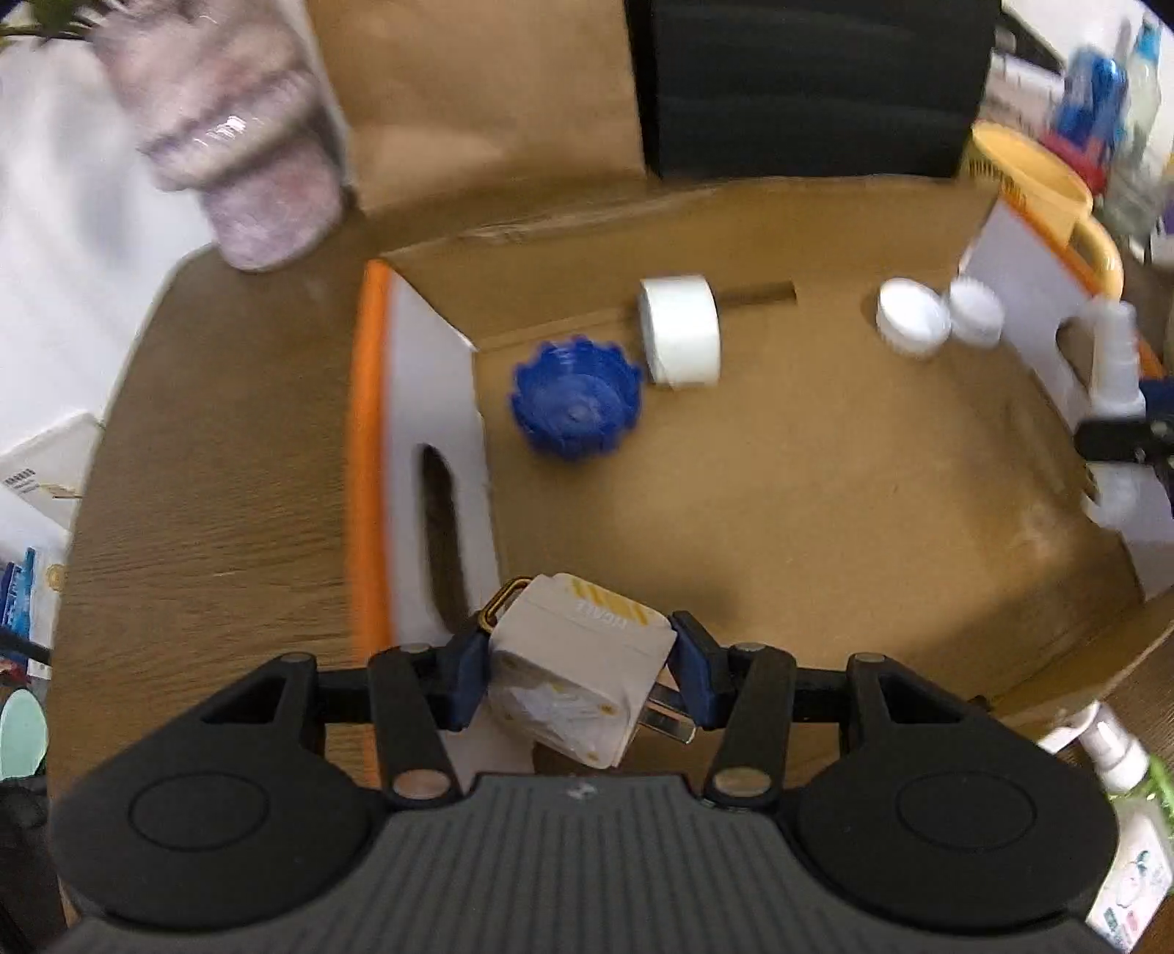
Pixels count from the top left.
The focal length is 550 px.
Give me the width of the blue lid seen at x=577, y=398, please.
The real width of the blue lid seen at x=577, y=398 is roughly 2.1 inches.

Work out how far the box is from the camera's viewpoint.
The distance from the camera to the box is 8.1 inches.

